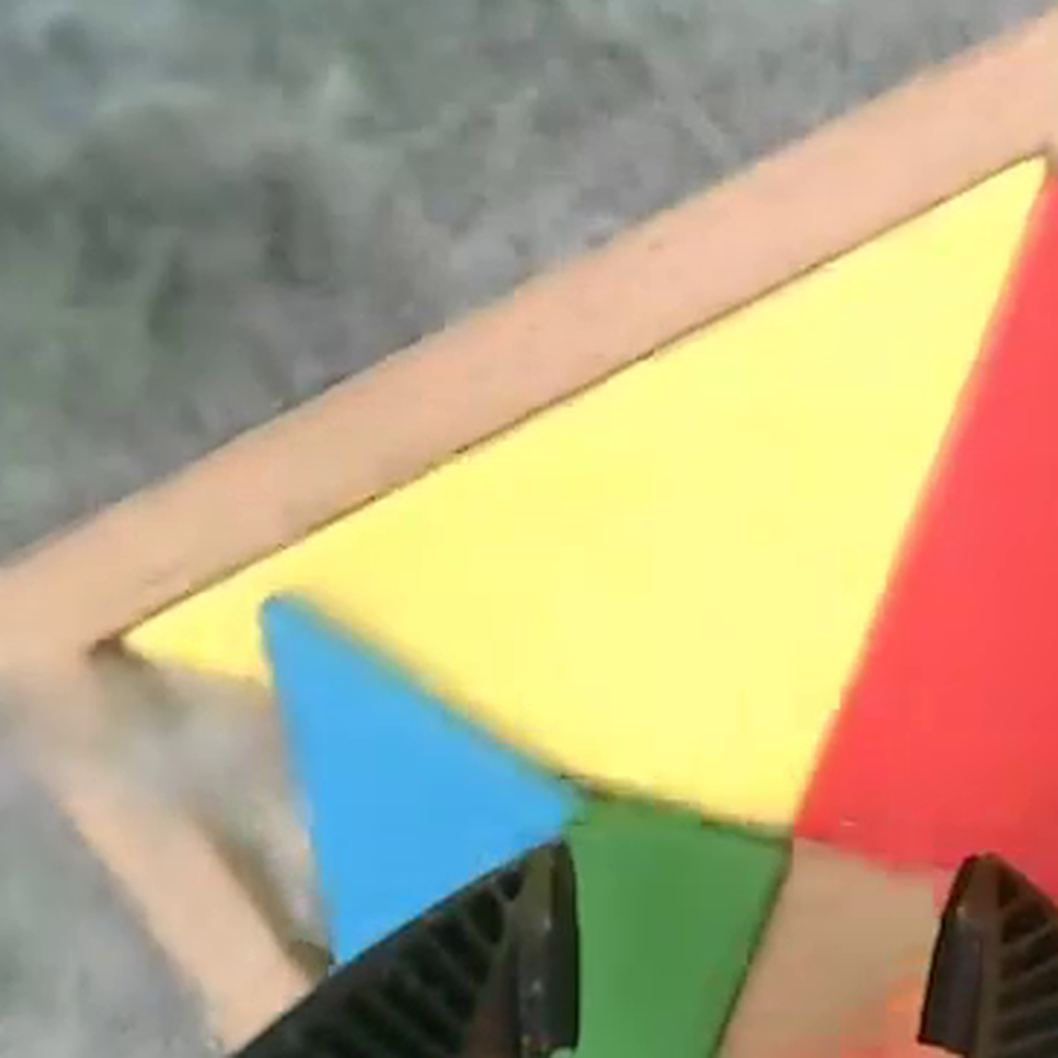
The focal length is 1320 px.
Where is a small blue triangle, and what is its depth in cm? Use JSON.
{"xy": [425, 803], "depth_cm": 13.6}
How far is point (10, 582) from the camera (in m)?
0.126
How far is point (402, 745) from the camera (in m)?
0.133
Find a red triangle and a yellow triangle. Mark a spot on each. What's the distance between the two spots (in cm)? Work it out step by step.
Red triangle: pixel (1044, 713), depth ≈ 14.0 cm
Yellow triangle: pixel (637, 582), depth ≈ 13.1 cm
Difference in the image plane ≈ 4.5 cm
Depth difference = 14.0 - 13.1 = 0.9 cm
Distance = sqrt(difference in the image plane^2 + depth difference^2) = sqrt(4.5^2 + 0.9^2) = 4.6 cm
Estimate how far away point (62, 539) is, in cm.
12.9
